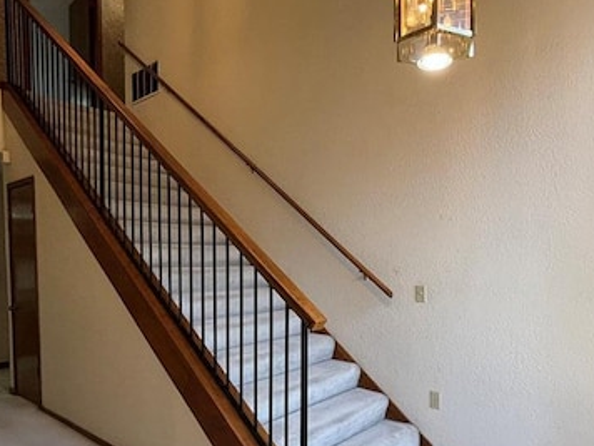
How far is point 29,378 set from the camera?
169 inches

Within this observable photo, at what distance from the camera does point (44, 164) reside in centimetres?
395

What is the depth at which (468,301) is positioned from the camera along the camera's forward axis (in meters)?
2.70

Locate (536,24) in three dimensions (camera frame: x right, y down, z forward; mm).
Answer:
(1305, -1064, 2527)

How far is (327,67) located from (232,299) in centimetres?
183

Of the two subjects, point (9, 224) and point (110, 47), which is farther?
point (110, 47)

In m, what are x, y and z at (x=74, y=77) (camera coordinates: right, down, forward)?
(-1.77, -1.15, 4.22)

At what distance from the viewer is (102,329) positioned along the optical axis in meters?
3.22

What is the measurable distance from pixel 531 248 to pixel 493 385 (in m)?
0.83

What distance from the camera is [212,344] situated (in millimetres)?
2720

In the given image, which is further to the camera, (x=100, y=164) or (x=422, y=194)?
(x=100, y=164)

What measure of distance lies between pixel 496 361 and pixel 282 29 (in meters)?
2.99

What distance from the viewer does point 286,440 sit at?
2.22 meters

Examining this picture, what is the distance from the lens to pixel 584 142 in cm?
231

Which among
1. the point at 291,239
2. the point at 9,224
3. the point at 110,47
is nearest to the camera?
the point at 291,239

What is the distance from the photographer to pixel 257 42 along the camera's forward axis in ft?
13.7

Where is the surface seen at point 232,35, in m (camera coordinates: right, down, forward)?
(-0.52, -1.60, 4.40)

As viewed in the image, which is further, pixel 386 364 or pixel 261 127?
pixel 261 127

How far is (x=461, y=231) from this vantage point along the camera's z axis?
2.76 m

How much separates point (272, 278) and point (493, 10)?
1.97 meters

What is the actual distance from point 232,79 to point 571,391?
11.7 ft

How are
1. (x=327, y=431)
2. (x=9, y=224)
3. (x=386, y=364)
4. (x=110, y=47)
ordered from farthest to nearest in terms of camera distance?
(x=110, y=47)
(x=9, y=224)
(x=386, y=364)
(x=327, y=431)

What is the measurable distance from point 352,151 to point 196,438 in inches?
83.1
